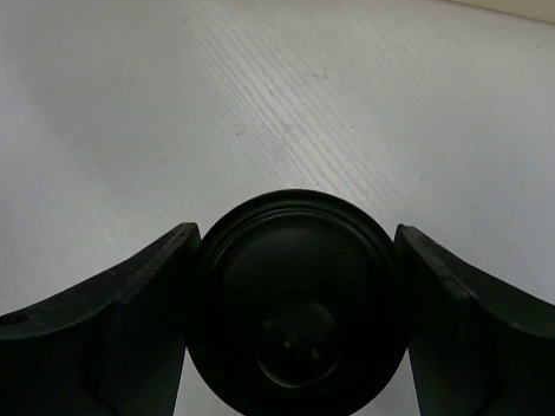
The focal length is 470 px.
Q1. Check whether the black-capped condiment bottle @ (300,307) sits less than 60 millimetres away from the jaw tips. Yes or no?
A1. yes

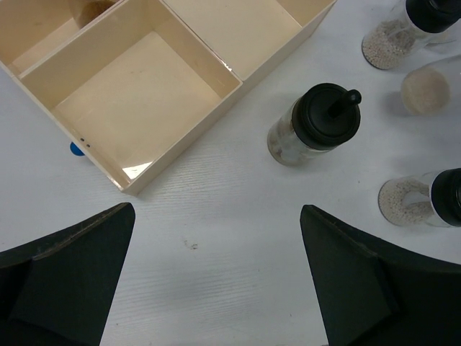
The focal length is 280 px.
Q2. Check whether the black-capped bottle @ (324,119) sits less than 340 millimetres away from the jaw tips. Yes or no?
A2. yes

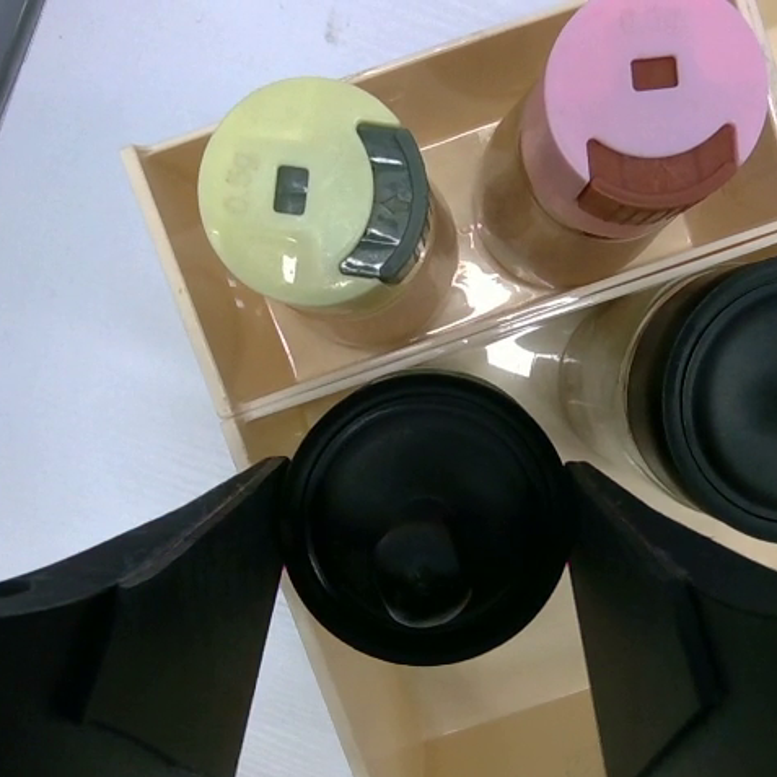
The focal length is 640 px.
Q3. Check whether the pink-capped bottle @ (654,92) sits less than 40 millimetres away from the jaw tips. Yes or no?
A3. no

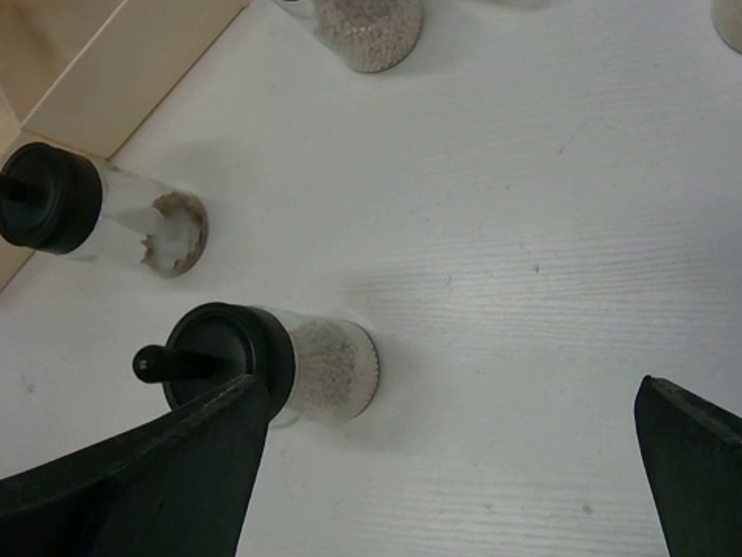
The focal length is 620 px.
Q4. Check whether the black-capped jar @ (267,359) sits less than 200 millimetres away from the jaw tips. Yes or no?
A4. yes

